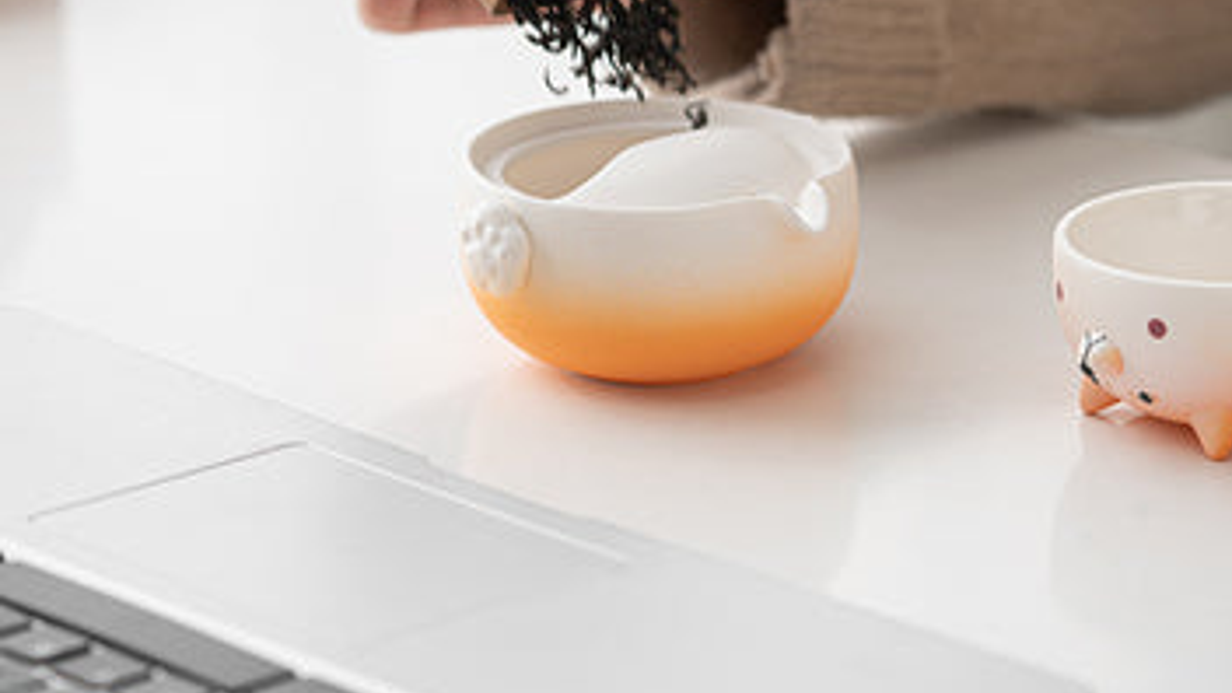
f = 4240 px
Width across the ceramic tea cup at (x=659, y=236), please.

3.7 inches

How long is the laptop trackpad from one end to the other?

4.9 inches

